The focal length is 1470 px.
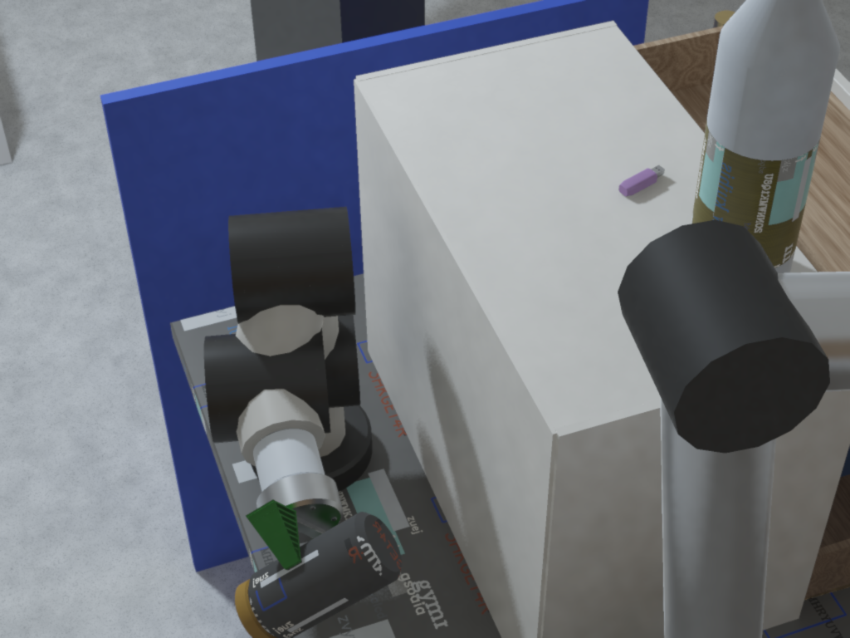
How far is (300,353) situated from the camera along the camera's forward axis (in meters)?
1.377

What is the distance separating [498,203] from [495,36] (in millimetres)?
651

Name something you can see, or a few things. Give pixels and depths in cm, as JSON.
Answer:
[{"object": "plug", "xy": [641, 180], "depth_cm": 133.1}]

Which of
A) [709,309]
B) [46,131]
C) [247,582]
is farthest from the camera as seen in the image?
[46,131]

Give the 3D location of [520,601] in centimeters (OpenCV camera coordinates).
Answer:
(8.7, 25.9, 135.0)

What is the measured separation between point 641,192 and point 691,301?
50.1 centimetres

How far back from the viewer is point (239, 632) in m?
2.358

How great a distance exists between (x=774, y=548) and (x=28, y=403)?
1721 mm

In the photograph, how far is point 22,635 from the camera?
235.9 cm

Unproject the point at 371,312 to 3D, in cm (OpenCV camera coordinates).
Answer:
(-6.0, -0.7, 166.3)

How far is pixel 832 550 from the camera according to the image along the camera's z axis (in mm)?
1429

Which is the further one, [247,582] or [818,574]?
[818,574]

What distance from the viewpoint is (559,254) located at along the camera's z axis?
1.278 meters

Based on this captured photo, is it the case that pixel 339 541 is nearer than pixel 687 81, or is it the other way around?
pixel 339 541

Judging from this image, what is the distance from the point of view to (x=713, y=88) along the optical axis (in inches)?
44.37

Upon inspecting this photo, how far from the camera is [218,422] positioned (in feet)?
4.506

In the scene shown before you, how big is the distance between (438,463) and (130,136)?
24.01 inches

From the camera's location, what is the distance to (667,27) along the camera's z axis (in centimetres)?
358.1
